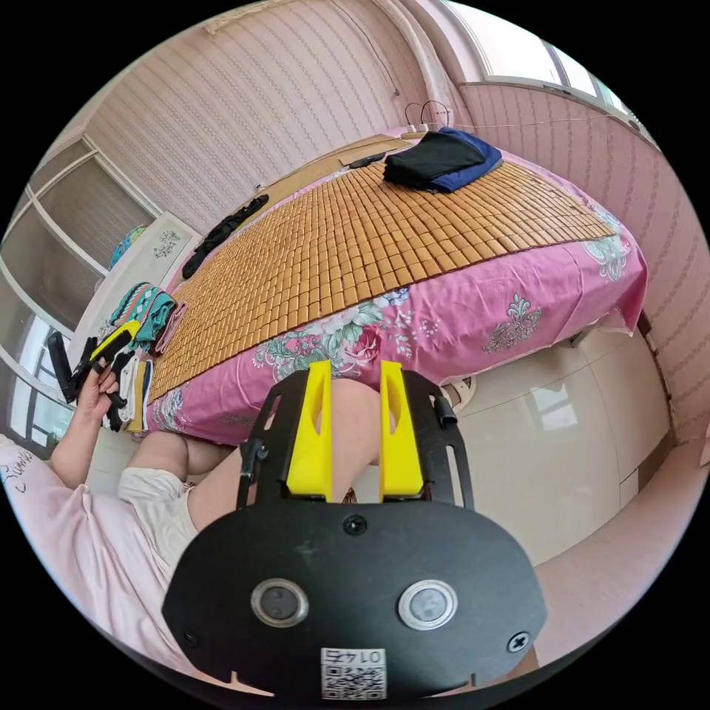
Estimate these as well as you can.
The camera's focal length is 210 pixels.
Between the point at (259, 363) and the point at (237, 421), which is at greater depth? Reply in plain English.
The point at (237, 421).
Measure the point at (533, 359) to the point at (259, 363), straight line. Report lengths in inches. Reply in plain English.
approx 37.7 inches
Please tell me the depth of the point at (232, 331) as seen from the camera. Report lengths in inches. Reply in plain English.
Approximately 20.2 inches.
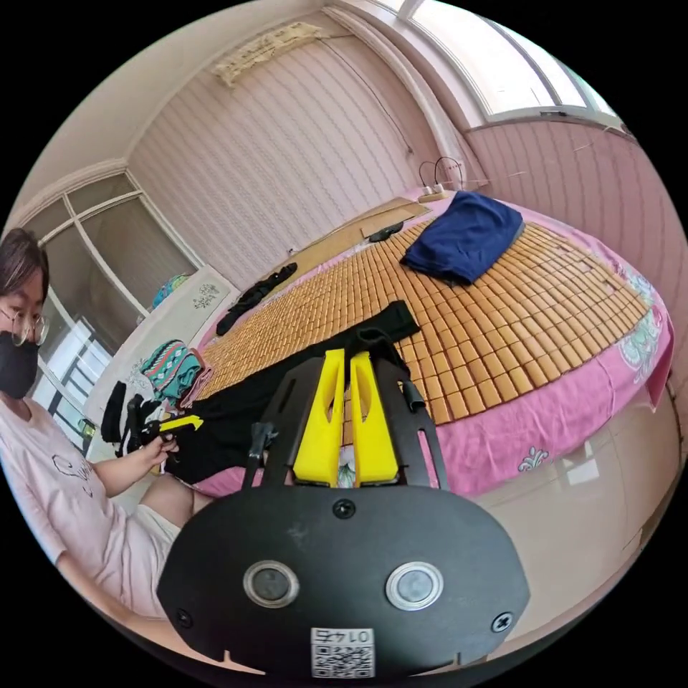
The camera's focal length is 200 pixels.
Between the point at (492, 279) and the point at (355, 173), which is at greater depth? Reply in plain English.
The point at (355, 173).
Measure the point at (479, 433) to the point at (168, 324), straight line. Report lengths in inches. Reply in plain English.
approx 85.5 inches
Please tell me the depth of the point at (168, 324) as seen from the camera. Report lengths in inches. Reply in plain English.
Approximately 56.1 inches.
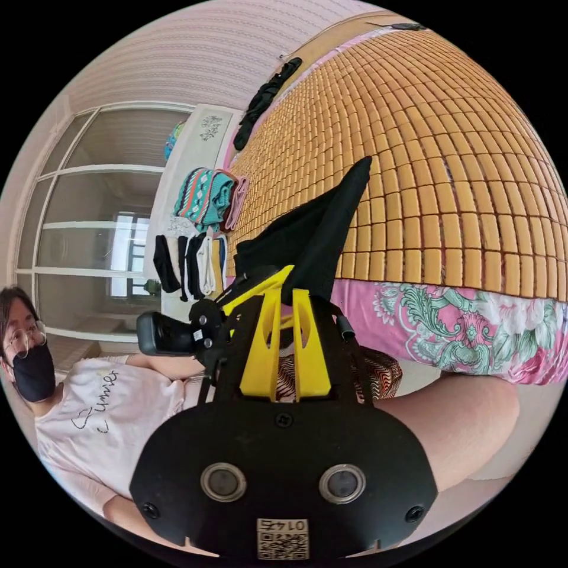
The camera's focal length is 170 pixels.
Between the point at (376, 228) and the point at (409, 229), which is at greater depth? Reply in plain English.
The point at (376, 228).
Measure the point at (409, 229) to the point at (173, 171), straight line. Report lengths in inches. Reply in plain English.
approx 69.9 inches
Please tell me the depth of the point at (173, 171) as seen from the camera. Report lengths in inches. Reply in plain English.
Approximately 42.8 inches.
